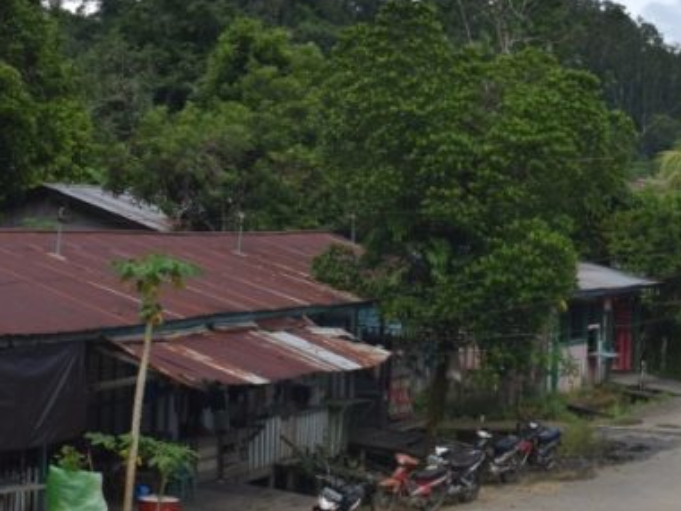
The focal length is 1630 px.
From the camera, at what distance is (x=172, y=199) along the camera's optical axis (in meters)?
31.1

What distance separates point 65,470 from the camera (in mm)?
14695

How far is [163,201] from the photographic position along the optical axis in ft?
102

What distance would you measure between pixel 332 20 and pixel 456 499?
48298 mm

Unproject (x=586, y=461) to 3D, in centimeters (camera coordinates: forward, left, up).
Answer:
(2483, -371, -311)

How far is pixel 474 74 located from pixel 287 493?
774cm

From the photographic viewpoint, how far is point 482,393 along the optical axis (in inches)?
1107

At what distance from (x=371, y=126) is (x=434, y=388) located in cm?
416

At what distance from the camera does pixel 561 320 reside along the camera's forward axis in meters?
32.1

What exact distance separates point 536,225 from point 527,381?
736 centimetres

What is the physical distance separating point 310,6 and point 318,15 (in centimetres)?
122

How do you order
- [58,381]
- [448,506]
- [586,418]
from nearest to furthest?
[58,381]
[448,506]
[586,418]

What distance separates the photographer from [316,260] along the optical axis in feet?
80.1

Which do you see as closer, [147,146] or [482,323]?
[482,323]

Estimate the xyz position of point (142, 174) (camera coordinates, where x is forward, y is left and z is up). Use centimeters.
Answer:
(3064, 374, 153)

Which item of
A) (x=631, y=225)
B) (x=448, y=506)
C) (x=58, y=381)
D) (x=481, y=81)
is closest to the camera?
(x=58, y=381)

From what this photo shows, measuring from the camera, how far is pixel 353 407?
83.6 feet

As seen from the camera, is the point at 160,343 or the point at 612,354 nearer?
the point at 160,343

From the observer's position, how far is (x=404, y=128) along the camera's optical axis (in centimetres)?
2287

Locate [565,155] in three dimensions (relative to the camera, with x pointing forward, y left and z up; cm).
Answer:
(2358, -321, 144)

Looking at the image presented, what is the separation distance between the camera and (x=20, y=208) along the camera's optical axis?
29.3 m

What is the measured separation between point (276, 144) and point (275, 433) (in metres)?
11.0

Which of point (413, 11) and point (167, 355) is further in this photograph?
point (413, 11)
